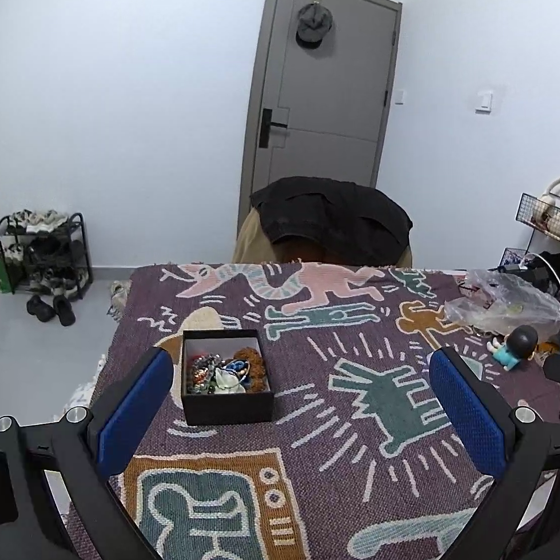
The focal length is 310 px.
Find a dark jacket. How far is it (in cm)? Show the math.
Position in the image: (353, 221)
Edges: (252, 197), (408, 239)
Size in pixels = sqrt((408 - 252)**2 + (239 - 197)**2) = 162 px
Physical size ~ 48.4 cm
Distance from the camera = focal length * physical size / size in pixels = 310 * 48.4 / 162 = 92.6 cm
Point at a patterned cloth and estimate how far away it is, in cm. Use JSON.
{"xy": [361, 466], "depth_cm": 28.9}
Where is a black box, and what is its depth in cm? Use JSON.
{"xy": [201, 408], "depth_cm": 29.9}
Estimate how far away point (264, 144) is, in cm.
171.1
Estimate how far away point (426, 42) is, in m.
1.323
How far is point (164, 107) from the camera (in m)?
1.463
